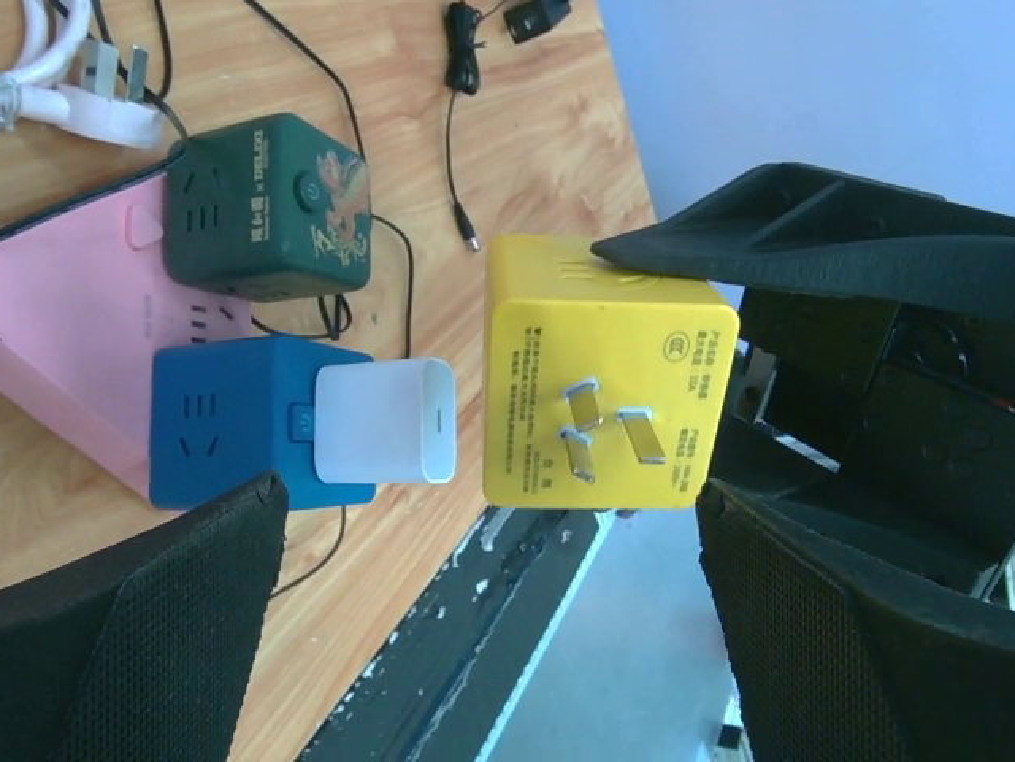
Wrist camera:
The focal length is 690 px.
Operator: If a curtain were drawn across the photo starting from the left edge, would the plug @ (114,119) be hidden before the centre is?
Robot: yes
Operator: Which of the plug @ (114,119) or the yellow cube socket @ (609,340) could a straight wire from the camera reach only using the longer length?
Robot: the plug
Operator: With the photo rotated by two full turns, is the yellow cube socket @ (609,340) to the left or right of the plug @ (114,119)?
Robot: right
